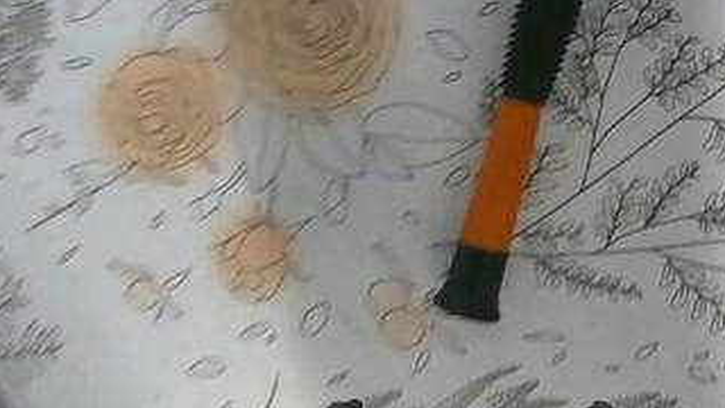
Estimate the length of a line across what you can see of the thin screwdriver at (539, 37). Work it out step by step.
Real size ≈ 1.2 cm
Edges: (512, 30), (567, 45)
Size in pixels = √((567 - 512)² + (45 - 30)²) = 57 px
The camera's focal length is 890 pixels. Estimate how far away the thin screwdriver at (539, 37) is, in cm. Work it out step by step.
Distance = focal length · real size / size in pixels = 890 · 1.2 / 57 = 18.7 cm
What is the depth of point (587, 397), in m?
0.211
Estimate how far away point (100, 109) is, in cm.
20.3
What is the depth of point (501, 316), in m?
0.208
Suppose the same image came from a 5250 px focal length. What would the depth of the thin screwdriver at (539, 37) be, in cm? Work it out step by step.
Distance = focal length · real size / size in pixels = 5250 · 1.2 / 57 = 110.5 cm
